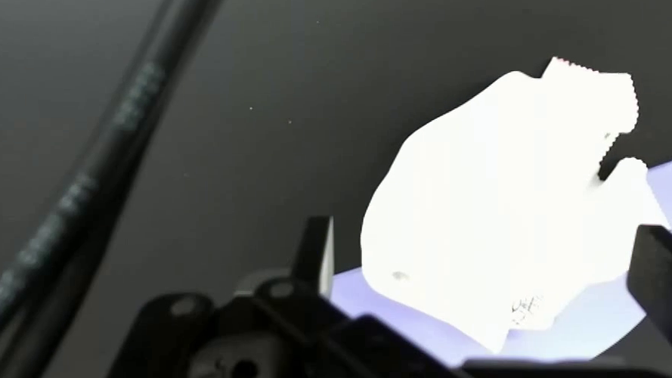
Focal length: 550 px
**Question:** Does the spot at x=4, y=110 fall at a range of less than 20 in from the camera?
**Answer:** yes

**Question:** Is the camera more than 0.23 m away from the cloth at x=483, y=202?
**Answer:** yes

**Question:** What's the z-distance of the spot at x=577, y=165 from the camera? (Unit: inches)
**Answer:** approximately 11.8 in

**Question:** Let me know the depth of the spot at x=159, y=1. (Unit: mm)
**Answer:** approximately 294 mm

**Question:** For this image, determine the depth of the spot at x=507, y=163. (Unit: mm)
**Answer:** approximately 301 mm

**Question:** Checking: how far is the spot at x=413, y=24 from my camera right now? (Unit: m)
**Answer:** approximately 0.283 m

